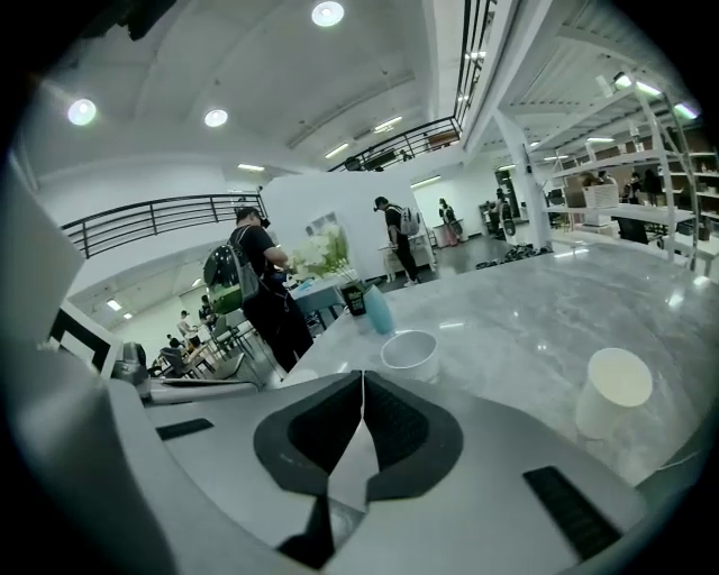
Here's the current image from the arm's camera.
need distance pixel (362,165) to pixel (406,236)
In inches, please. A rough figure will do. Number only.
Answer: 132
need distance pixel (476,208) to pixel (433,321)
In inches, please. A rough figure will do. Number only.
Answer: 216
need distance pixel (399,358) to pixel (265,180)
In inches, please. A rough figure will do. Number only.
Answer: 248
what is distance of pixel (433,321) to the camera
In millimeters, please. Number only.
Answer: 398
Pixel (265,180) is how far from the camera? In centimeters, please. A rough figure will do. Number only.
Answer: 437
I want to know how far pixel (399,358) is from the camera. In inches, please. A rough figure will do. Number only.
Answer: 9
